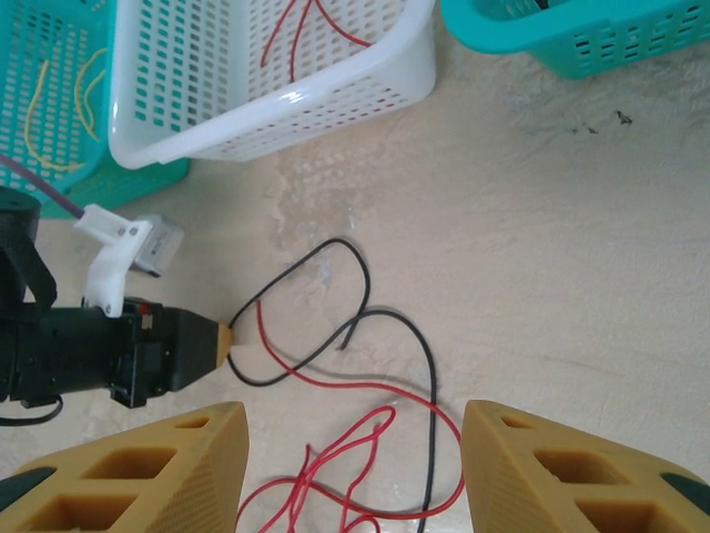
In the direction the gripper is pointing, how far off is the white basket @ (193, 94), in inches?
13.2 in

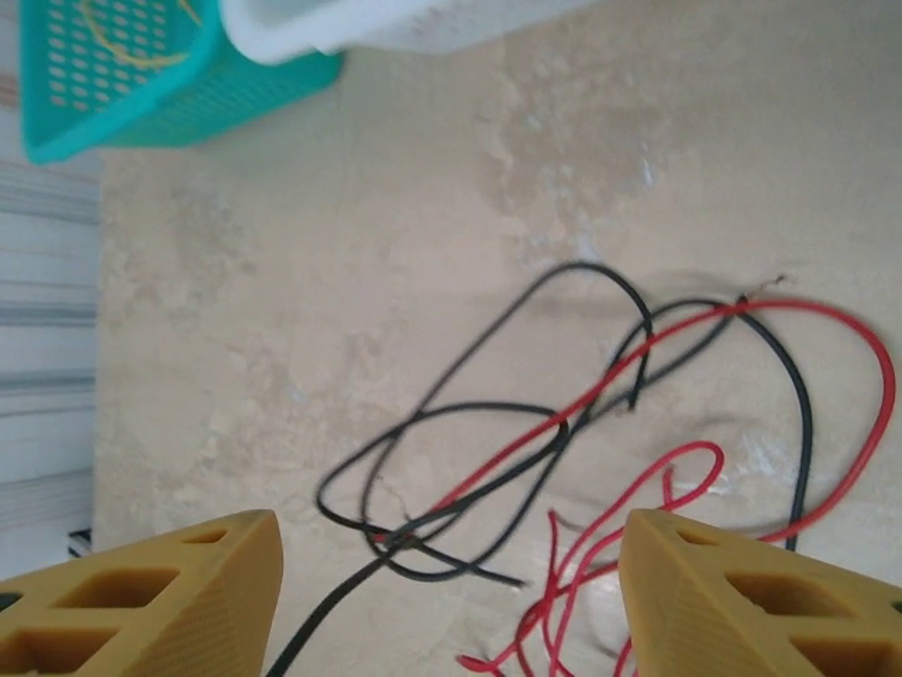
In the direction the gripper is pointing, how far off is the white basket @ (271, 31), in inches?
7.1 in

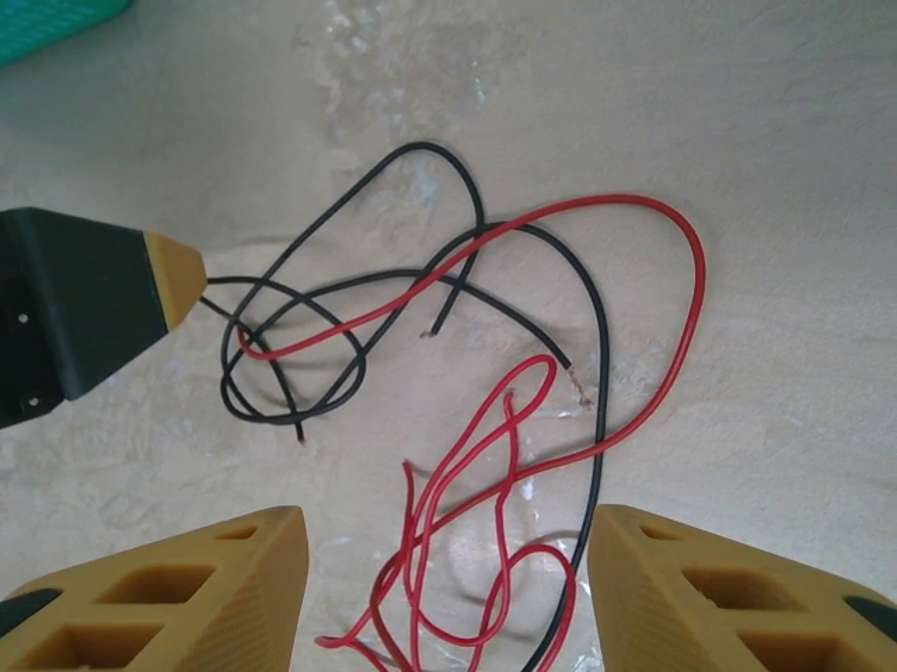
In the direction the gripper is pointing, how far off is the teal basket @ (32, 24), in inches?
10.2 in

